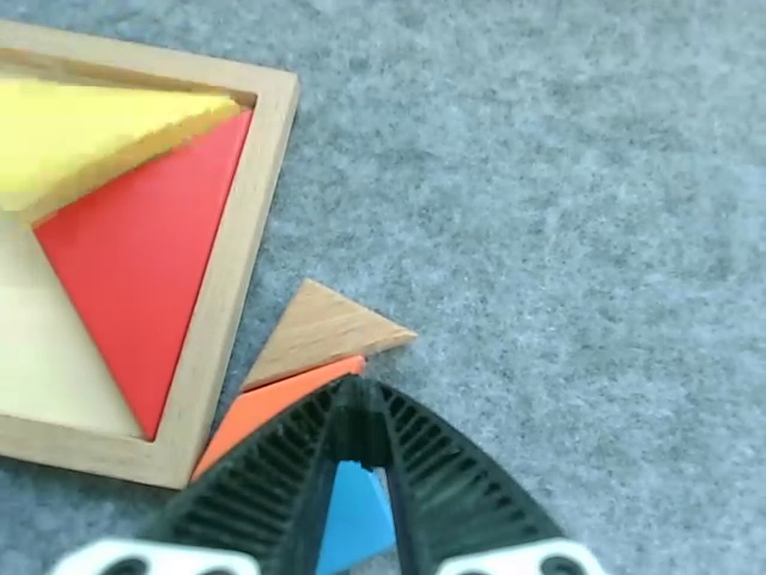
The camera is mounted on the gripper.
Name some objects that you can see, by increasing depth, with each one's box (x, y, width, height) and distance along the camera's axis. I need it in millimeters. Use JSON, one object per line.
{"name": "blue tangram piece", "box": [316, 461, 79, 114], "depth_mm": 130}
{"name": "orange tangram piece", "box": [192, 356, 173, 124], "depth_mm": 136}
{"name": "wooden puzzle tray", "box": [0, 20, 298, 468], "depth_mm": 139}
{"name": "yellow triangle", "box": [243, 279, 174, 112], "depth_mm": 142}
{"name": "orange tangram piece", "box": [36, 111, 215, 329], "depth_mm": 145}
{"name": "yellow triangle", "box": [0, 79, 239, 143], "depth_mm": 153}

